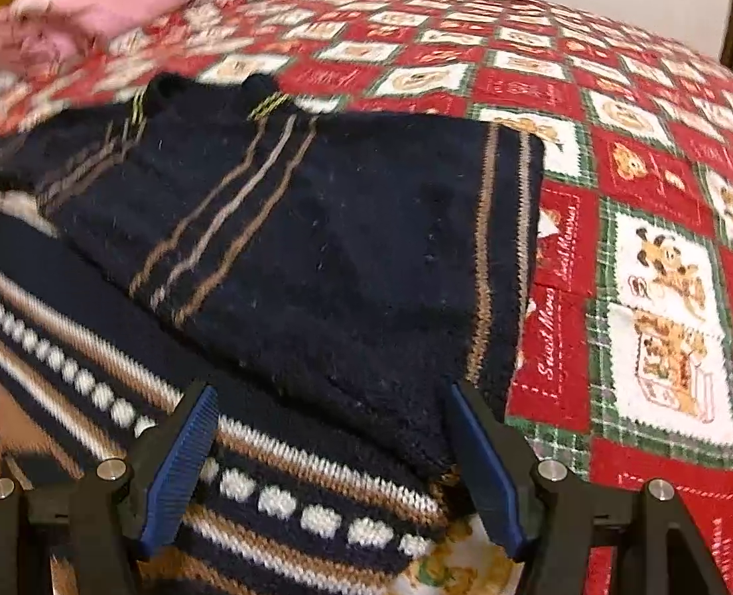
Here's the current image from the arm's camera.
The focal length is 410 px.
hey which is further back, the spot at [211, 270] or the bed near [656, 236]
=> The bed near [656, 236].
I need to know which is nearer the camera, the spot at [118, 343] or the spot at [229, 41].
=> The spot at [118, 343].
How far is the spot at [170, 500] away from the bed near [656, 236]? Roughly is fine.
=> Approx. 246 millimeters.
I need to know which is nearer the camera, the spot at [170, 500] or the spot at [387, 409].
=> The spot at [170, 500].
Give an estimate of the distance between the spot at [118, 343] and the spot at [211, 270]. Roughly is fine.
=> Approx. 51 millimeters.
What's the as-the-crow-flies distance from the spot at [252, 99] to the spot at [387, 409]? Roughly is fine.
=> Approx. 243 millimeters.
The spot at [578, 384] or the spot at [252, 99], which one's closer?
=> The spot at [578, 384].
